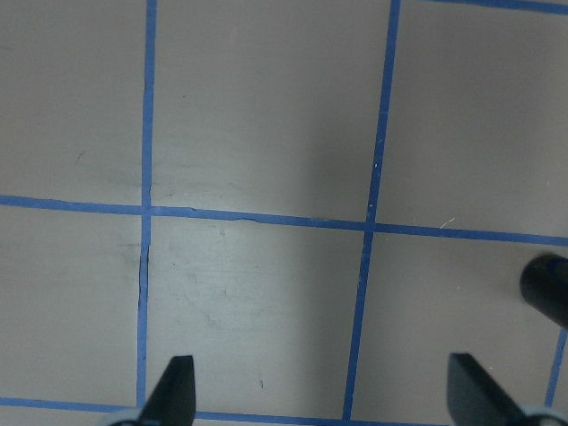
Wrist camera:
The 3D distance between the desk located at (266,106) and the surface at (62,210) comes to 0.24 metres.
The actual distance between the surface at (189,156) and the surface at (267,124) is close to 0.09 metres.
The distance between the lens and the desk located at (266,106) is 0.43 metres.
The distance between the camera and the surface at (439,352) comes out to 0.48 metres.
